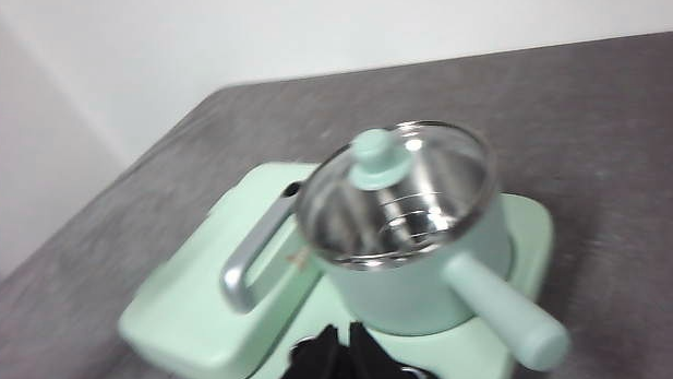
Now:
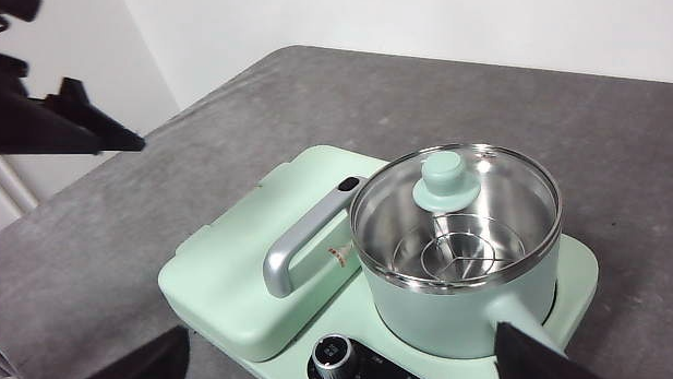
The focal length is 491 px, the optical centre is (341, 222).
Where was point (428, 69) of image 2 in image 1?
[359, 79]
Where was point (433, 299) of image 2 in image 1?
[393, 274]
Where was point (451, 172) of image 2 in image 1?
[378, 147]
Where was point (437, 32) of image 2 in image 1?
[360, 42]
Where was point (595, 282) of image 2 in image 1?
[548, 232]
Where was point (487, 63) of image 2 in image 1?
[413, 62]
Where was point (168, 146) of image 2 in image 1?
[118, 203]
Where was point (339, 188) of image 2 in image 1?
[284, 194]
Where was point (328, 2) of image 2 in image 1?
[252, 36]
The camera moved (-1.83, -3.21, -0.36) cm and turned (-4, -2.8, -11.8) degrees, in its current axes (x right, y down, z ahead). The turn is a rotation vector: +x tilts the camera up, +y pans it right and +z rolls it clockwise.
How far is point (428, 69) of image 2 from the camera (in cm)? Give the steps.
Same point in image 1: (359, 79)
Lens distortion: small
With the camera's turn undone = (359, 79) rotated by (4, 2.8, 11.8) degrees = (417, 50)
Parallax in y = 50 - 69 = -19 px
Pixels from centre = 50 - 222 = -172 px
Depth = (focal length * move down - pixels from centre * move ahead) / parallax = (491 * (-3.21) - (-172) * (-0.36)) / (-19) = (-1576.11 - 61.92) / (-19) = -1638.03 / (-19) = 86.2 cm
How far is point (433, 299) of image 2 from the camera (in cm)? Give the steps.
Same point in image 1: (393, 274)
Lens distortion: small
With the camera's turn undone = (393, 274) rotated by (4, 2.8, 11.8) degrees = (409, 252)
Parallax in y = 252 - 299 = -47 px
Pixels from centre = 252 - 222 = 30 px
Depth = (focal length * move down - pixels from centre * move ahead) / parallax = (491 * (-3.21) - 30 * (-0.36)) / (-47) = (-1576.11 - (-10.8)) / (-47) = -1565.31 / (-47) = 33.3 cm
